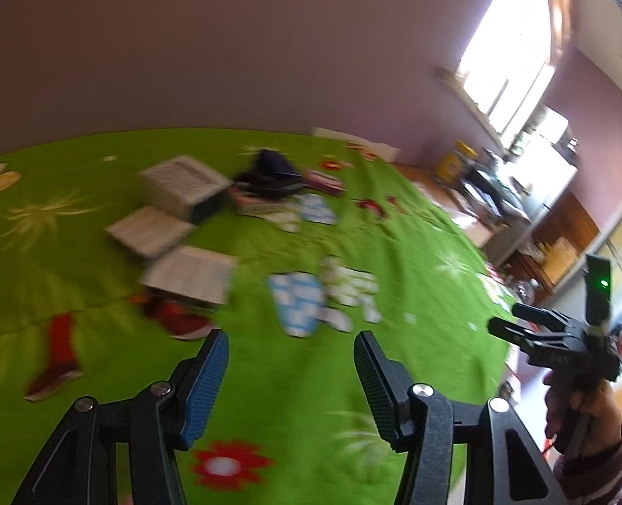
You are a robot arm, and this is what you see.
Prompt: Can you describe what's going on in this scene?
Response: Two black gripper fingers reach over a green floral cloth scattered with socks and several box-like items. On the right, a hand holds another black gripper-like device with a green light. A purple wall, a bright window and a cluttered area are in the background.

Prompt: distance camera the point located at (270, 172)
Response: Roughly 26.2 cm.

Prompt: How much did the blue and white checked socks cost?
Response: The photo can't tell us that.

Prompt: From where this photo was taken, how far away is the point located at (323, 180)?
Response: Looks like 31.1 cm.

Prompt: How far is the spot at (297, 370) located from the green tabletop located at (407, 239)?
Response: That's roughly 22.9 cm.

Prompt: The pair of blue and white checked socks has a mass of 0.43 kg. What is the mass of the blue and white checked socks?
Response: The blue and white checked socks have a mass of 0.43 kg.

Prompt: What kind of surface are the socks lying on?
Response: A bright green fabric with a floral pattern.

